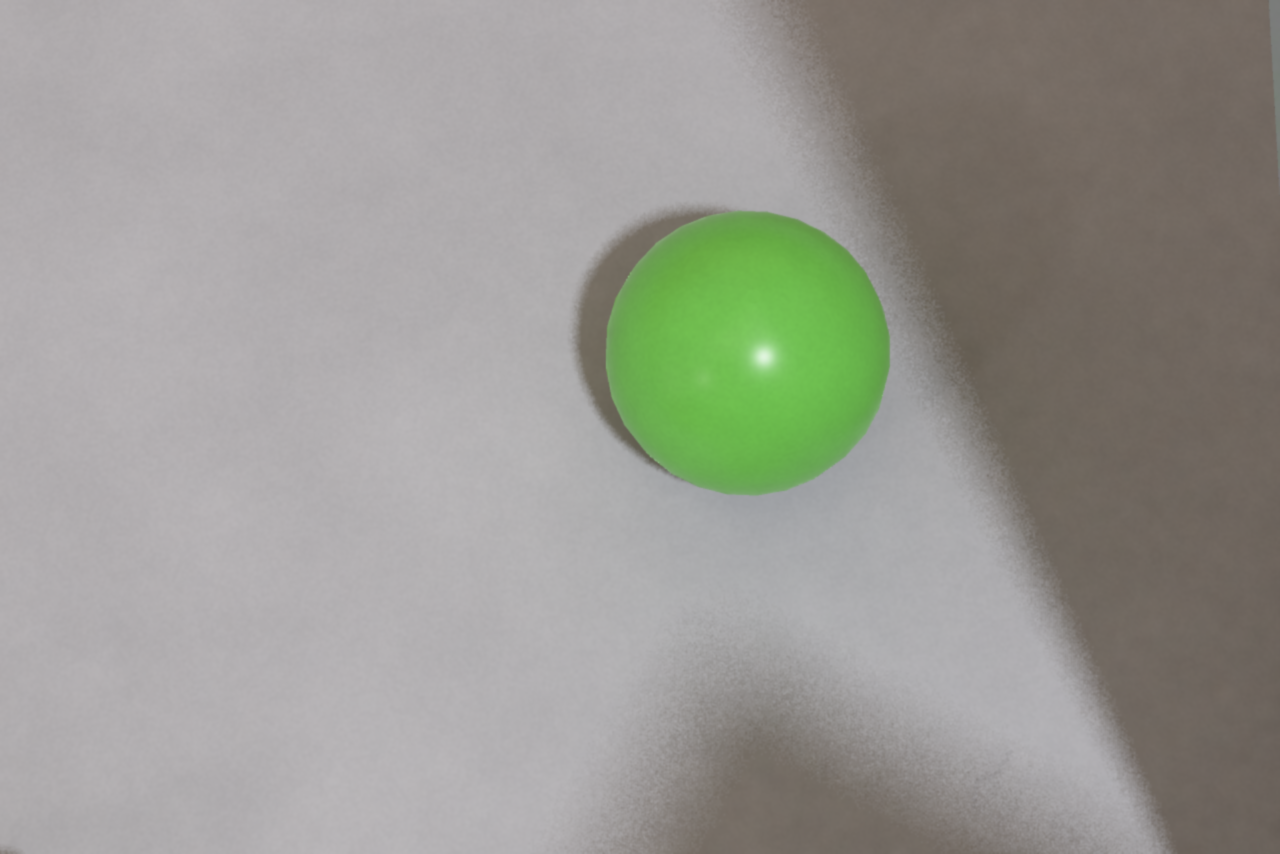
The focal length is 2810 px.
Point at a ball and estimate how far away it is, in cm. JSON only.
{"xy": [747, 352], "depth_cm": 37.4}
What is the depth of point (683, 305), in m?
0.377
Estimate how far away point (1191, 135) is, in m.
0.428
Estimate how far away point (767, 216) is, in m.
0.387
